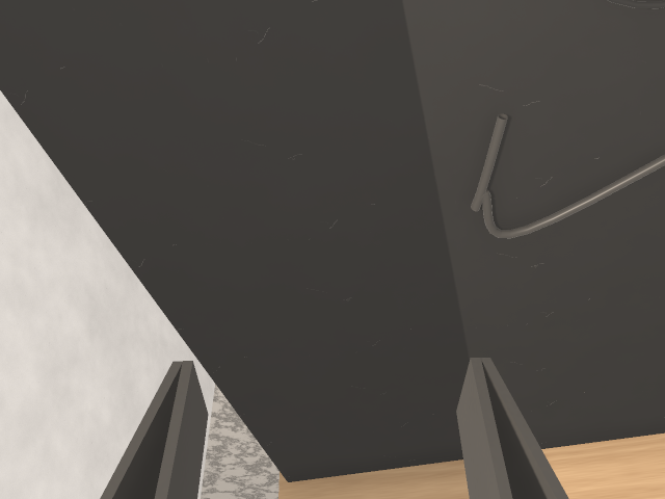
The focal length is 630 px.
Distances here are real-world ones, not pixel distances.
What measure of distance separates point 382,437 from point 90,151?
1.494ft

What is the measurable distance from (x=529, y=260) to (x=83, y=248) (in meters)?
0.454

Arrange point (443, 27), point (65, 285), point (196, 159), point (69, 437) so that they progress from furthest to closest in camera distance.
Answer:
1. point (65, 285)
2. point (69, 437)
3. point (196, 159)
4. point (443, 27)

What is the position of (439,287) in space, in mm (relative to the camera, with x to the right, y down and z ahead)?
(89, 32, 526)

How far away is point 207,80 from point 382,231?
173 mm

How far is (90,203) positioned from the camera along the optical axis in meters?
0.453

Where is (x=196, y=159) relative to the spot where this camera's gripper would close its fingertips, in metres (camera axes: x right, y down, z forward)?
(-0.091, -0.085, 0.314)

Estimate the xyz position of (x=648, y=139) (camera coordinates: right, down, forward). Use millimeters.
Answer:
(211, -73, 421)

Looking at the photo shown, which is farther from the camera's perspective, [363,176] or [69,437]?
[69,437]

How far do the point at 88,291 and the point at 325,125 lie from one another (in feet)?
1.251

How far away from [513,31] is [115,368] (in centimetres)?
53.5

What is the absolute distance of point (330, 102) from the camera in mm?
396

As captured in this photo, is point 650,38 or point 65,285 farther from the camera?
point 65,285

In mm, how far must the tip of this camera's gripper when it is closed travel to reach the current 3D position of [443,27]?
298

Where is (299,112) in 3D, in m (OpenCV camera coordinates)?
(-0.021, -0.087, 0.401)

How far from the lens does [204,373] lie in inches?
36.08

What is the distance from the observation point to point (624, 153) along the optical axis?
0.429 metres

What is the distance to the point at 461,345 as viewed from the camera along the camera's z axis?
586 millimetres

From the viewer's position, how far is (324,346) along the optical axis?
584 millimetres

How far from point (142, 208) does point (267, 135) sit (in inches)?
4.47

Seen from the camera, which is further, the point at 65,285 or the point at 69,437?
the point at 65,285

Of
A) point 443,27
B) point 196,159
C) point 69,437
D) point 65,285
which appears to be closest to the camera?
point 443,27

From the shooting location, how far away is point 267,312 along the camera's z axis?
21.49 inches

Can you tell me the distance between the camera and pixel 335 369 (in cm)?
61.1

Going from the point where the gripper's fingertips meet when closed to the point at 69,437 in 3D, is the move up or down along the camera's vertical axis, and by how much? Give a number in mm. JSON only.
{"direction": "down", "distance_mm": 150}

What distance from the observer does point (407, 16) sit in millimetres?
356

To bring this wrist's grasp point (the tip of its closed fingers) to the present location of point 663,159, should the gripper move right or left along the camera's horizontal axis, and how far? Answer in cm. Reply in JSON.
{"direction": "right", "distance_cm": 22.3}
